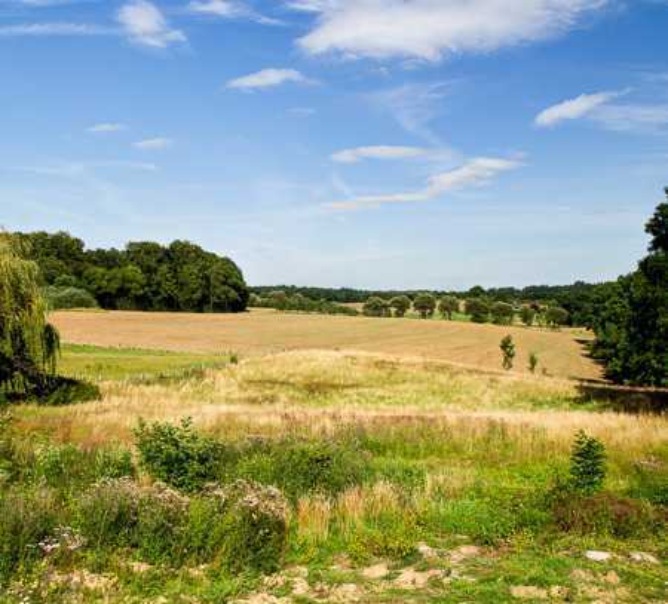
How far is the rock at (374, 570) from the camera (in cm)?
756.2
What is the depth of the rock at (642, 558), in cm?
805.1
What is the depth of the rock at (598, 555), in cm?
801.6
